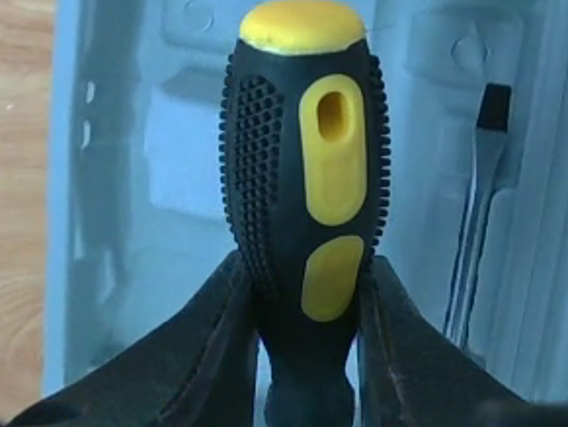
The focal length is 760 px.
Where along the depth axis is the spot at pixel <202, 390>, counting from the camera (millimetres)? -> 88
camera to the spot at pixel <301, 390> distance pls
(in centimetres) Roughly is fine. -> 14
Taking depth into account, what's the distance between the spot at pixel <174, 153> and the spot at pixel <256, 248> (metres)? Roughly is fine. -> 0.07
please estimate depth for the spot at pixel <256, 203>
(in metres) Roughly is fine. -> 0.11
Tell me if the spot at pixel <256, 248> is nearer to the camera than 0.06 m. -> No.
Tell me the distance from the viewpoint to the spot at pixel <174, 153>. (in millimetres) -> 180
